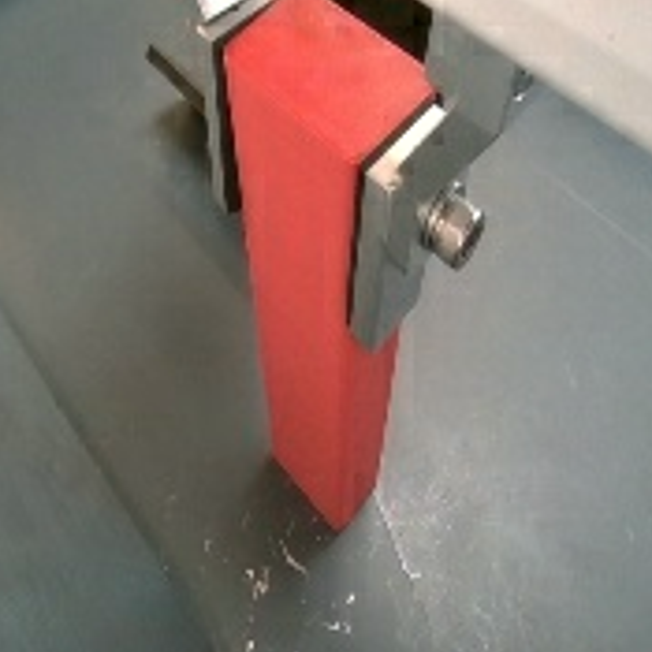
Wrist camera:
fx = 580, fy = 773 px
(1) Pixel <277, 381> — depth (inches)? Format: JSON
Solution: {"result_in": 7.7}
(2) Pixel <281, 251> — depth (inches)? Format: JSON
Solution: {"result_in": 5.7}
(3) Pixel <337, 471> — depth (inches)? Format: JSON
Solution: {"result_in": 7.8}
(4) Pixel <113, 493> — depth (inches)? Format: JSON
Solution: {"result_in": 8.8}
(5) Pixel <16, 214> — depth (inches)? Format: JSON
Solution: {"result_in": 11.8}
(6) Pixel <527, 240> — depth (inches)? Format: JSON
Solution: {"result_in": 11.9}
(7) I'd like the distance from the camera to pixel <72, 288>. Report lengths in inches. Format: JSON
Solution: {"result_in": 11.1}
